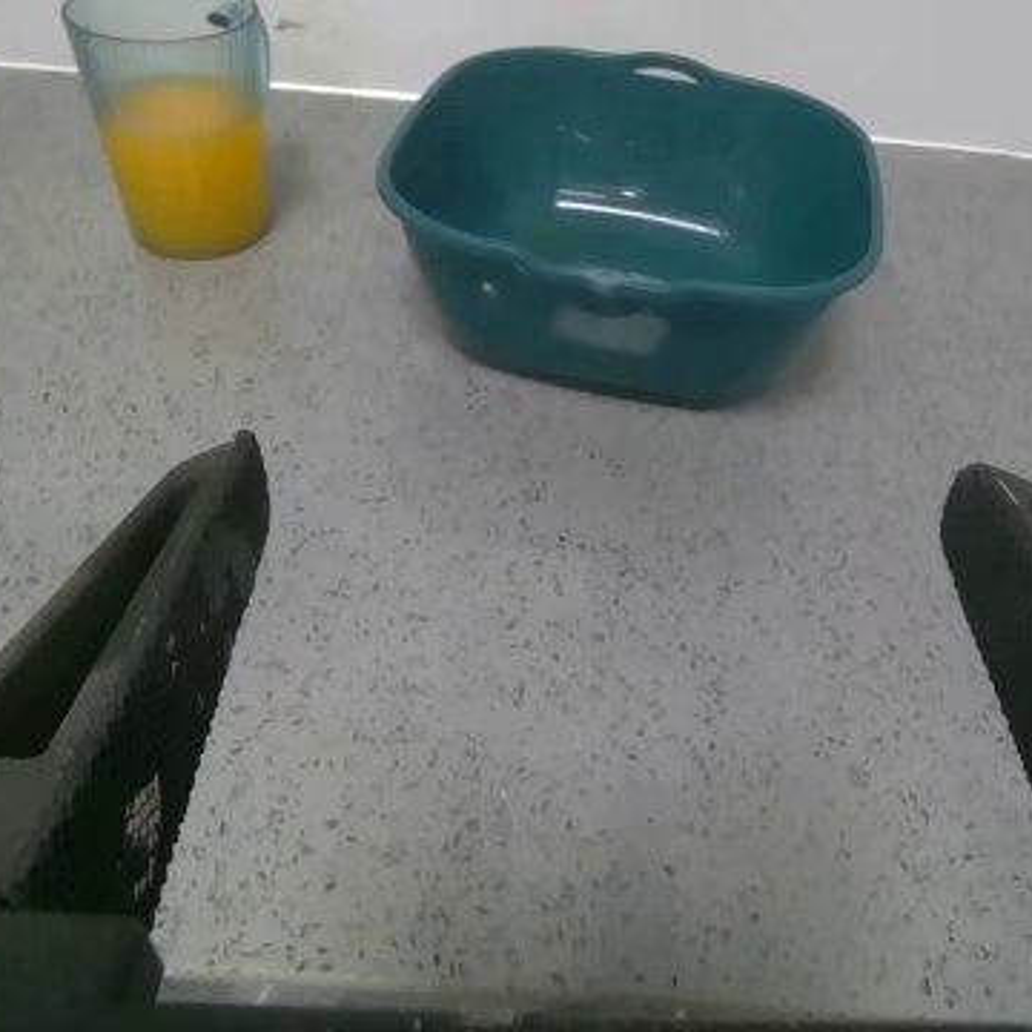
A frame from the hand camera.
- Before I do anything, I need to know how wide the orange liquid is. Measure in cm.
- 7.6 centimetres.
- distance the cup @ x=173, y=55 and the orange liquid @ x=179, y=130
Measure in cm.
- 3.6 centimetres.
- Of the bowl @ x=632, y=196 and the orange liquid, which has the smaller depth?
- The orange liquid.
